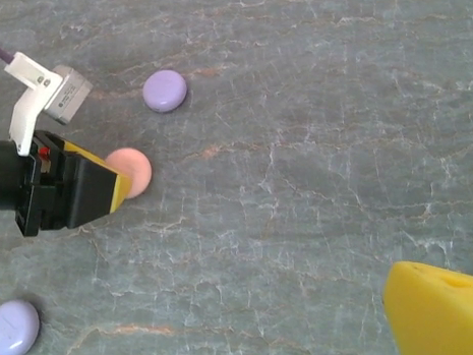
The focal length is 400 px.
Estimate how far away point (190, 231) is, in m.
0.370
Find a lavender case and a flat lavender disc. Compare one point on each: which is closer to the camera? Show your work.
Lavender case: pixel (163, 91), depth ≈ 43.2 cm
Flat lavender disc: pixel (11, 330), depth ≈ 35.5 cm
Compare the depths: 35.5 < 43.2
Closer to the camera: flat lavender disc
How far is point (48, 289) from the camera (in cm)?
38.0
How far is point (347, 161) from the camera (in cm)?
36.1
